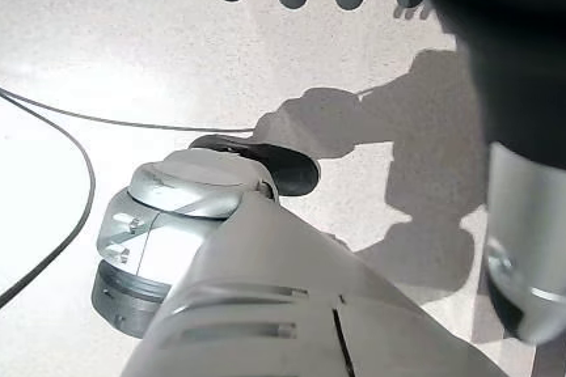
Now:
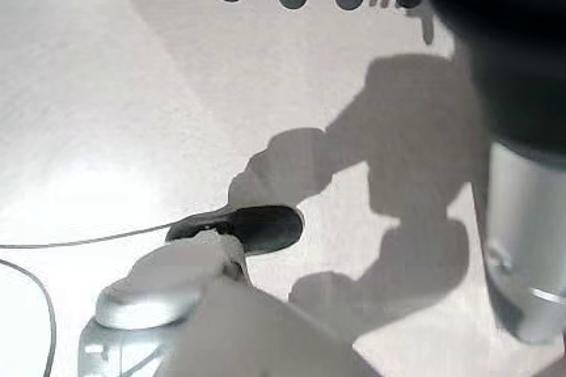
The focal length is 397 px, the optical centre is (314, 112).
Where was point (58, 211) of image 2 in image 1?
[96, 89]
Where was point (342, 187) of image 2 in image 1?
[366, 157]
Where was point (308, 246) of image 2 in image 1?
[317, 202]
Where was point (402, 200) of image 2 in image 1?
[420, 188]
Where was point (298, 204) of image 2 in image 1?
[318, 159]
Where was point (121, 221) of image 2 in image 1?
[151, 118]
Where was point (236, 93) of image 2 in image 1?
[293, 32]
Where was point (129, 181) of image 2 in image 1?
[169, 83]
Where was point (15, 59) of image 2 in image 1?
out of view
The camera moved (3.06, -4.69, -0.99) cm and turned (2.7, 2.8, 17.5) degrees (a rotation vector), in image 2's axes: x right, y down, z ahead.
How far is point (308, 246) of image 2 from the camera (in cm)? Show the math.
Same point in image 1: (317, 202)
Lens distortion: small
With the camera's turn undone = (317, 202) rotated by (-2.7, -2.8, -17.5) degrees = (328, 219)
Disparity in y = 219 − 246 = -27 px
Pixels from centre = 219 − 112 = 107 px
Depth = (focal length × move down − pixels from centre × move ahead) ÷ disparity = (397 × (-4.69) − 107 × (-0.99)) ÷ (-27) = (-1861.93 − (-105.93)) ÷ (-27) = -1756 ÷ (-27) = 65.0 cm
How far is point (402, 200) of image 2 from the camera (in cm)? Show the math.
Same point in image 1: (420, 188)
Lens distortion: small
With the camera's turn undone = (420, 188) rotated by (-2.7, -2.8, -17.5) degrees = (421, 174)
Disparity in y = 174 − 200 = -26 px
Pixels from centre = 174 − 112 = 62 px
Depth = (focal length × move down − pixels from centre × move ahead) ÷ disparity = (397 × (-4.69) − 62 × (-0.99)) ÷ (-26) = (-1861.93 − (-61.38)) ÷ (-26) = -1800.55 ÷ (-26) = 69.3 cm
